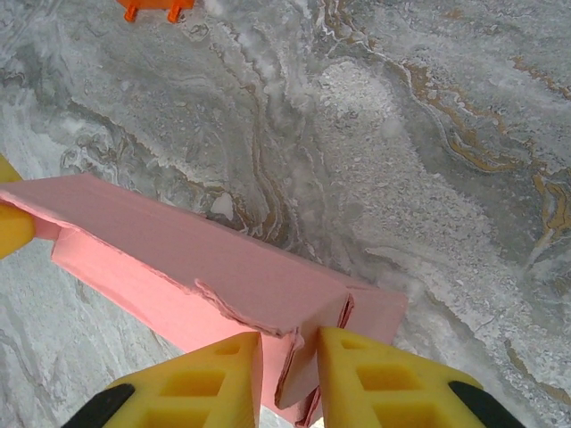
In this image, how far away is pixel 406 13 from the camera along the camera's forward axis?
0.216 metres

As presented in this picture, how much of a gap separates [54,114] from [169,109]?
179 millimetres

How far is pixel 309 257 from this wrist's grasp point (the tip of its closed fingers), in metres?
0.127

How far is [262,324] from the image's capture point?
0.078m

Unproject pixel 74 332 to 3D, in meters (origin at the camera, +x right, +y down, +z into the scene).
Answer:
(-0.191, 0.106, 0.310)

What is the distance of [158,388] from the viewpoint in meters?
0.064

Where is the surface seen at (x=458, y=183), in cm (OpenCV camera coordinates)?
(9.2, -1.7, 18.7)

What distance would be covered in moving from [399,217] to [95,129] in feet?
1.008

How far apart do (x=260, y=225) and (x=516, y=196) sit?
149mm

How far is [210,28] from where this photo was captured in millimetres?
294

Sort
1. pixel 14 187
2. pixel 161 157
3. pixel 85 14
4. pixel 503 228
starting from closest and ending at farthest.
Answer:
pixel 14 187 → pixel 503 228 → pixel 161 157 → pixel 85 14

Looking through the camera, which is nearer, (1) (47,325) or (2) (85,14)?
(1) (47,325)

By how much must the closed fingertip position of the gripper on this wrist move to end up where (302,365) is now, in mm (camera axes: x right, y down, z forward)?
(3, 3, -5)

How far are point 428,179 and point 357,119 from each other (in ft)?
0.193

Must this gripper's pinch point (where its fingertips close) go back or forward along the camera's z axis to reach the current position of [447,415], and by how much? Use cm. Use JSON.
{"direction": "back", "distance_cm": 3.9}

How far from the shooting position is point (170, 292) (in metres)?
0.120

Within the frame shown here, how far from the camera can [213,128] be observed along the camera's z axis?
0.896 feet

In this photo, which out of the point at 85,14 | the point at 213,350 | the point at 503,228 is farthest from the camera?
the point at 85,14

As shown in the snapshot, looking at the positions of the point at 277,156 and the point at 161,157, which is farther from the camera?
the point at 161,157

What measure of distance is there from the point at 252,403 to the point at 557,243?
16.4 centimetres

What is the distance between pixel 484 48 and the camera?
0.191m

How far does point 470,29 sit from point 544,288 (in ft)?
0.476

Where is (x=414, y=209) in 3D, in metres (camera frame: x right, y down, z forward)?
(0.071, -0.002, 0.195)

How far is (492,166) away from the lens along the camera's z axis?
0.180 meters

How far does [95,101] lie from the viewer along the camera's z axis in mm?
354

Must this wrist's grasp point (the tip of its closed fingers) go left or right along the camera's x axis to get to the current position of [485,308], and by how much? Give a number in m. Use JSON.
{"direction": "right", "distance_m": 0.098}

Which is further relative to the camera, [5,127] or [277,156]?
[5,127]
